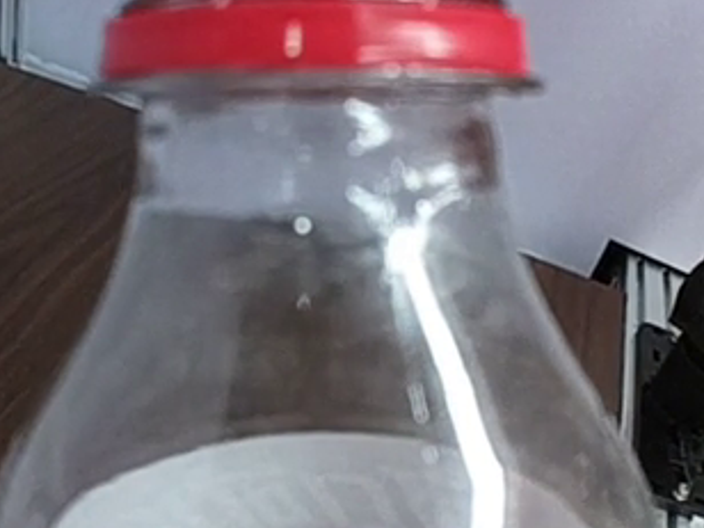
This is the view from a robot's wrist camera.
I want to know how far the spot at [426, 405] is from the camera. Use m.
0.055 m
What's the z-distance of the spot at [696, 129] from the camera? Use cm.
66.5 cm
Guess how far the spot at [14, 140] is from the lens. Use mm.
652 mm
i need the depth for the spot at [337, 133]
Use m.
0.054 m
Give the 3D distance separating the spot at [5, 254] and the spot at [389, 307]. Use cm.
54.1 cm
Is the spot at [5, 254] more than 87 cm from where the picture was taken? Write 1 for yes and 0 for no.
0
